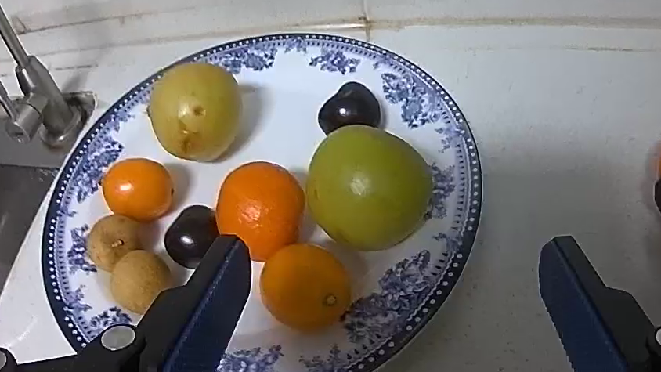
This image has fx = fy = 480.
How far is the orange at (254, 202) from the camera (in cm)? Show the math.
Actual span ~ 3.6 cm
Edges: (224, 180), (298, 236)
Span in pixels = sqrt((298 - 224)**2 + (236 - 180)**2) = 93 px
Distance = focal length * actual span / span in pixels = 480 * 3.6 / 93 = 18.6 cm
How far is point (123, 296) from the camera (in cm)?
16.4
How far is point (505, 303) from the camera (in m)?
0.17
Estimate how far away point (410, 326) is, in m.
0.16
